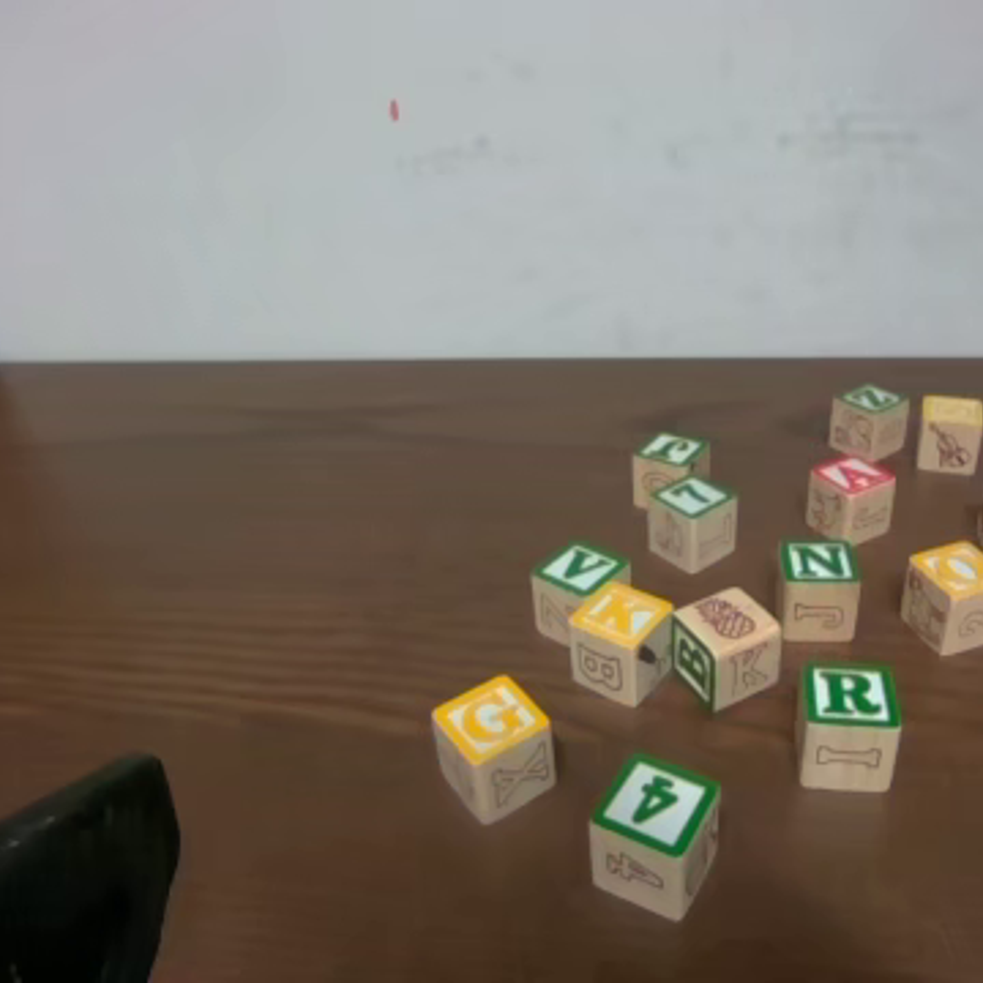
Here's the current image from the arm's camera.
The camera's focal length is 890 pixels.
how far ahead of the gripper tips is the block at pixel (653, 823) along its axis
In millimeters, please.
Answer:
117
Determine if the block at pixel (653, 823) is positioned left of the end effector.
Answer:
no
